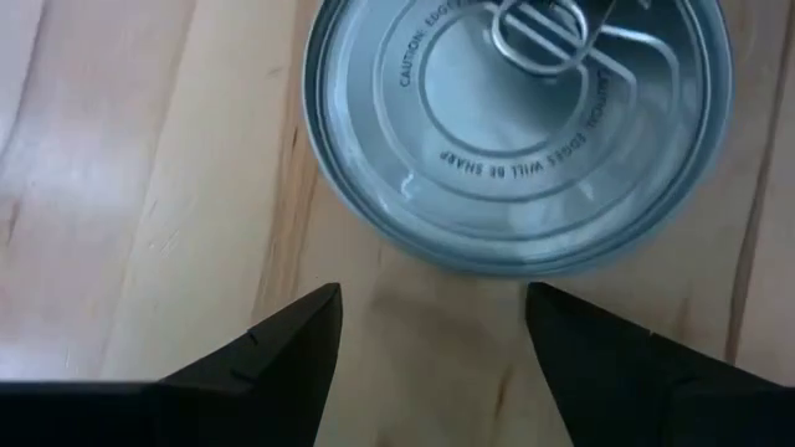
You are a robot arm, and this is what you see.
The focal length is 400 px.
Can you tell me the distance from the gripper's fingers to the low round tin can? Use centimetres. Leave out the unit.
5.2
